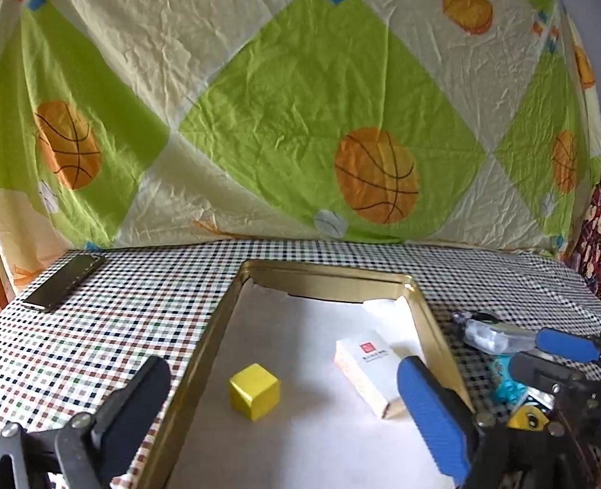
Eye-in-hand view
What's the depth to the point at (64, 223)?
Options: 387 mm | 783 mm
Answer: 387 mm
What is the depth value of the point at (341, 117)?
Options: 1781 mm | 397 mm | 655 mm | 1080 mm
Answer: 397 mm
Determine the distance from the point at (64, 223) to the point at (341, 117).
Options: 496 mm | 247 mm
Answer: 496 mm
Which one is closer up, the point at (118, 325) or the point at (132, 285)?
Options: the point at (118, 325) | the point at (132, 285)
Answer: the point at (118, 325)
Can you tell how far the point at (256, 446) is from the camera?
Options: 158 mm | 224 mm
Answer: 158 mm
